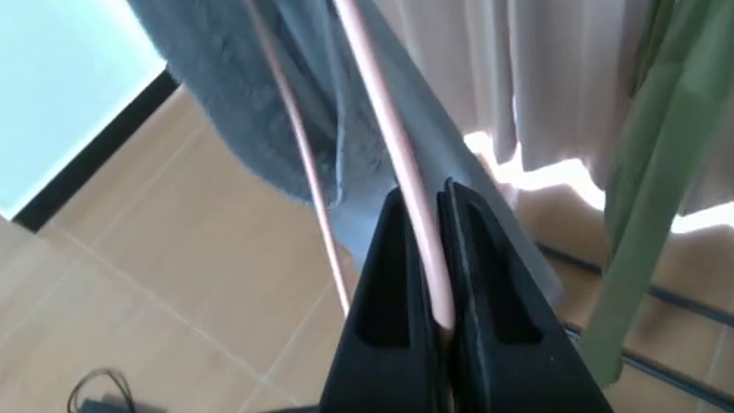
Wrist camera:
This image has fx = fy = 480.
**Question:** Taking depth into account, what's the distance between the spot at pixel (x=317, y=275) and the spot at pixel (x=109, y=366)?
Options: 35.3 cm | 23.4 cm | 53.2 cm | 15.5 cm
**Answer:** 53.2 cm

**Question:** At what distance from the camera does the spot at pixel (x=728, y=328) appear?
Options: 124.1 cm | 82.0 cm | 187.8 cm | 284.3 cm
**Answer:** 82.0 cm

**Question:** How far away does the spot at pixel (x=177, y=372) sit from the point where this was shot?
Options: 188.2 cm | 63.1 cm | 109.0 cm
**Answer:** 109.0 cm

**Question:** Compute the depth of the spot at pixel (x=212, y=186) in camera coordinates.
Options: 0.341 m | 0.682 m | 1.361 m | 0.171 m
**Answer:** 1.361 m

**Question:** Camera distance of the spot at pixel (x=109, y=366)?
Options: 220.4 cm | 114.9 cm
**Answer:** 114.9 cm

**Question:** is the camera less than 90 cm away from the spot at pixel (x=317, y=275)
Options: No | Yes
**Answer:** No

